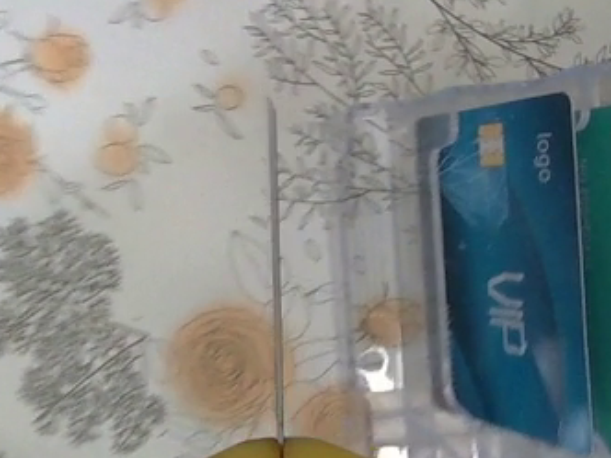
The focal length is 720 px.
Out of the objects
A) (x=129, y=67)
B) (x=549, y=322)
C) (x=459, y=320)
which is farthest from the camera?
(x=129, y=67)

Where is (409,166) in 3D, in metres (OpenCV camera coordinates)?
(0.034, -0.021, 0.238)

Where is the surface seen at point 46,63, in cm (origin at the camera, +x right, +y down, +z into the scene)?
(-8.6, -5.5, 23.3)

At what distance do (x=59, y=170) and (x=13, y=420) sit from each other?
0.09m

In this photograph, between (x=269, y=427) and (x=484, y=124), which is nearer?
(x=484, y=124)

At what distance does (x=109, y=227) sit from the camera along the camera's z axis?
0.776 feet

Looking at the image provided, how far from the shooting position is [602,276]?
175mm

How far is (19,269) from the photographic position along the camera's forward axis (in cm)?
23.7

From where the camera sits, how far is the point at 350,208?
23.8cm

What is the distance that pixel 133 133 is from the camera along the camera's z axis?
0.23 meters

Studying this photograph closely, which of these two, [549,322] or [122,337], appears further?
[122,337]

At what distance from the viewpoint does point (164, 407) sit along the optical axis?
0.24 m

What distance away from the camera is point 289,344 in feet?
0.79

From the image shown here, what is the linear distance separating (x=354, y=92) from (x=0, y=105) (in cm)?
11.8

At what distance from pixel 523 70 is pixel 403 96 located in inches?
1.58

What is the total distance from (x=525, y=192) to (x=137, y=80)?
129 mm

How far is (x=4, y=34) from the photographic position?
232mm
